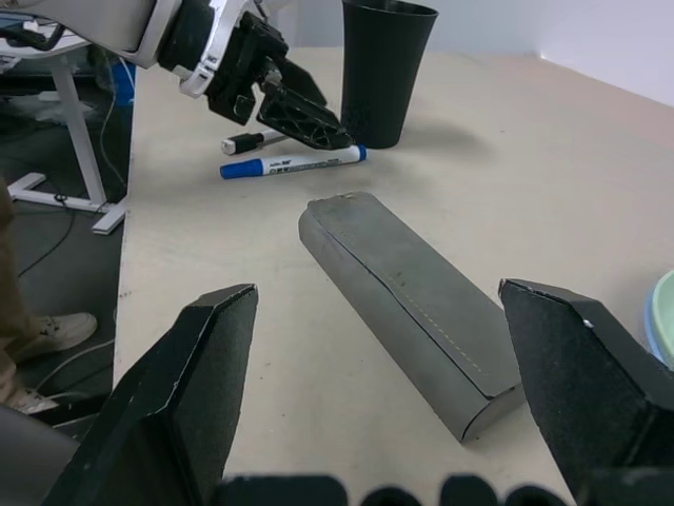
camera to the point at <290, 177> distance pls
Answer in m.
The depth is 0.337 m.
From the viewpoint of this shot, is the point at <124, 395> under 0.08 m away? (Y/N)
Y
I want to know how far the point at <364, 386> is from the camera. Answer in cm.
18.8 cm or so.
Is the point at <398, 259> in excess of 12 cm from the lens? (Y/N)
Y
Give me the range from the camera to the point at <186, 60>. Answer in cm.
The camera is 26.7 cm from the point at <186, 60>.
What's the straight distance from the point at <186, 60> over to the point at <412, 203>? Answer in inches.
approx 7.5 in
